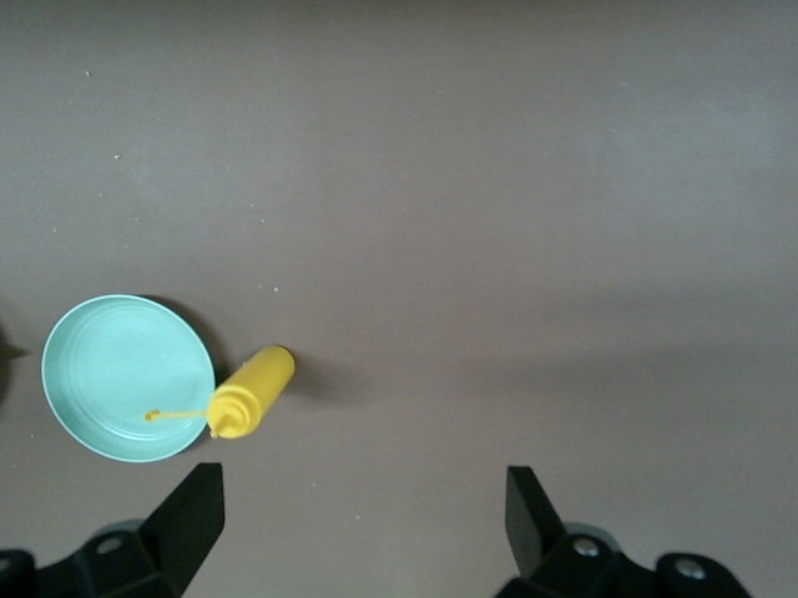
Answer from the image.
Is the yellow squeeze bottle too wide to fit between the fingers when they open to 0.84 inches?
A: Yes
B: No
A
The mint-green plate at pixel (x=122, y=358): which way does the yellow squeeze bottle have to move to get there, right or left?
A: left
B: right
A
